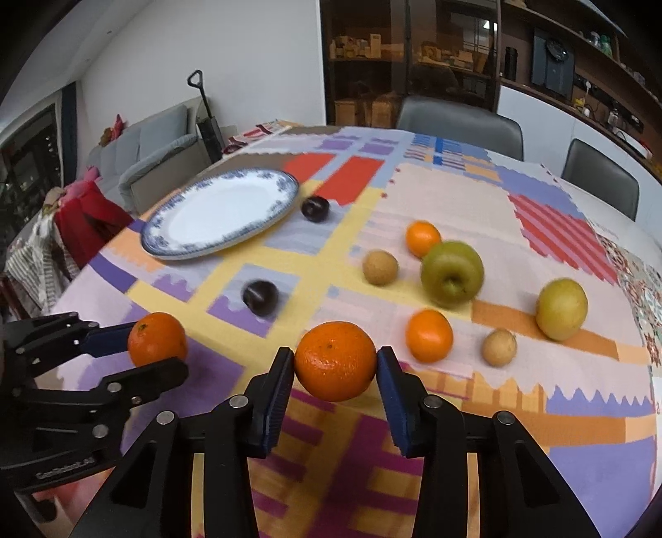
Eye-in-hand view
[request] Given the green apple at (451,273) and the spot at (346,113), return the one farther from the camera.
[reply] the spot at (346,113)
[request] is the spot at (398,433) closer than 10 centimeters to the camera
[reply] yes
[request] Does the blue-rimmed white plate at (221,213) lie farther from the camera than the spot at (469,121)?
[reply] no
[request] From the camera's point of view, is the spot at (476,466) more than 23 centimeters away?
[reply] no
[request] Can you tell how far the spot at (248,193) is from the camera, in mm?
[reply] around 321 millimeters
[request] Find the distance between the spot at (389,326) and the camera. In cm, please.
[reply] around 18 centimeters
